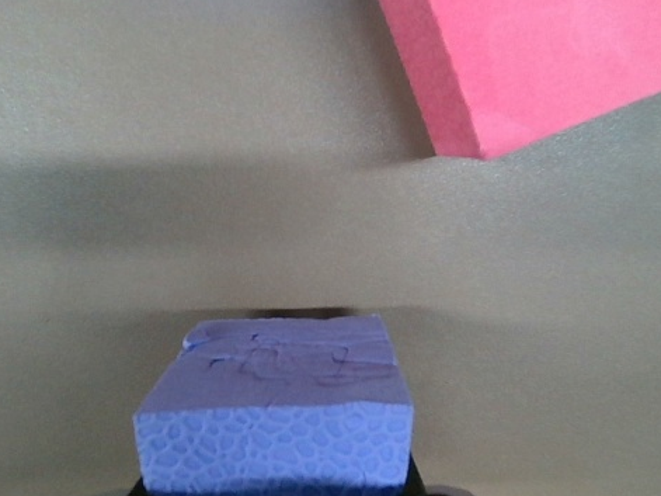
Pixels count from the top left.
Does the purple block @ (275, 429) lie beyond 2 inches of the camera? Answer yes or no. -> yes
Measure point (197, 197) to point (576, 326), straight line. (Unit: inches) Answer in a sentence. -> As the crow flies, point (197, 197) to point (576, 326) is 5.6 inches.
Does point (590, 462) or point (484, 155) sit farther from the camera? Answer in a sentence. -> Between point (590, 462) and point (484, 155), the one lying at greater depth is point (590, 462).
